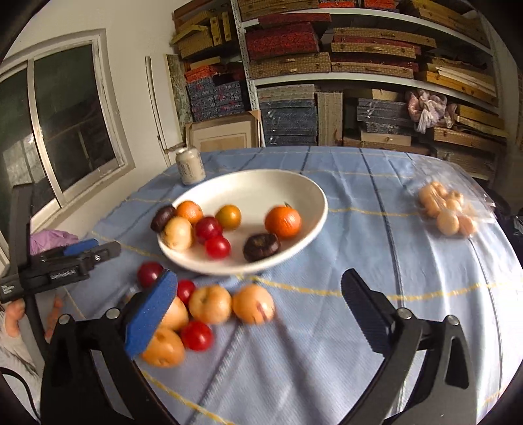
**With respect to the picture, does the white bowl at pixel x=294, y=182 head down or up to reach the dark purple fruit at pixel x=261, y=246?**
Down

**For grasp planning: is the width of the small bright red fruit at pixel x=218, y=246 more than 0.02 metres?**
Yep

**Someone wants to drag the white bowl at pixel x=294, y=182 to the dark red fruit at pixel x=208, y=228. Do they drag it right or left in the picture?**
Left

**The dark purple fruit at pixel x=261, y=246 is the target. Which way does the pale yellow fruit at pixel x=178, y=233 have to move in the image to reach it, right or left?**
Right

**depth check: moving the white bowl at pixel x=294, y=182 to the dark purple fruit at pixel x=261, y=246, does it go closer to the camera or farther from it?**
Closer

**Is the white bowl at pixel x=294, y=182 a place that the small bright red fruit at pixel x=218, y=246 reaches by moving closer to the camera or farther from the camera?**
Farther

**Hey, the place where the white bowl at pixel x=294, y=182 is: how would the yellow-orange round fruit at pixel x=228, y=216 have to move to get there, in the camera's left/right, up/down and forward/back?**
0.105 metres right, then 0.059 metres up, then 0.075 metres forward

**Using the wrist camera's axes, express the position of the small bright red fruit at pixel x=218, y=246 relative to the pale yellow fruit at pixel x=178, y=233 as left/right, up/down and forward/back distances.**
0.056 metres right, then 0.014 metres down, then 0.011 metres back

